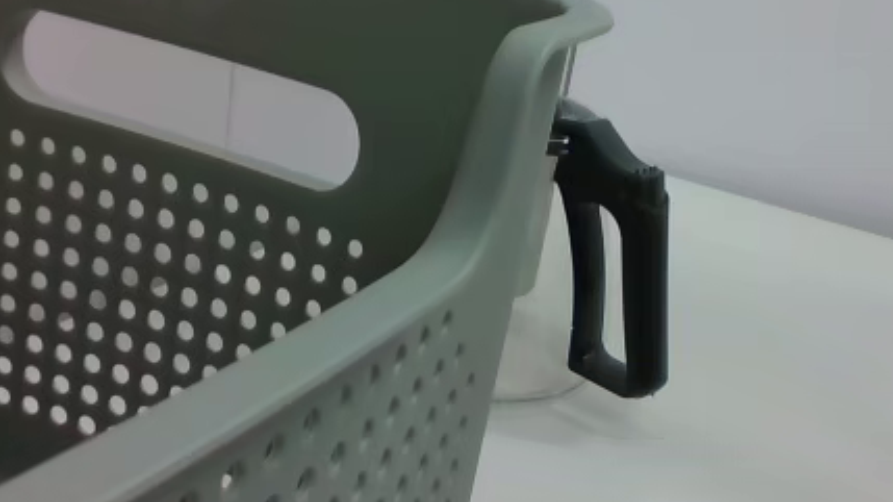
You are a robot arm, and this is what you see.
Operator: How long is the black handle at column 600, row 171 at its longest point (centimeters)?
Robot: 10.7 cm.
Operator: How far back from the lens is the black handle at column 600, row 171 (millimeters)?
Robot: It's about 474 mm away.
